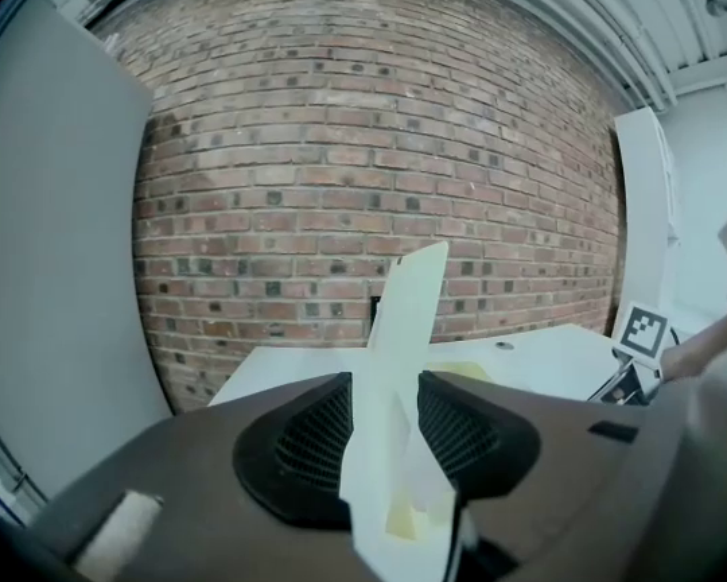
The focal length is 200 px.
point x=273, y=322 z-depth: 0.546 m
depth offset point x=532, y=309 relative to point x=323, y=371: 0.160 m
point x=300, y=96 observed depth: 0.410 m
dist point x=383, y=287 to point x=248, y=140: 0.547 m
direct distance point x=273, y=322–point x=532, y=309: 0.886 m
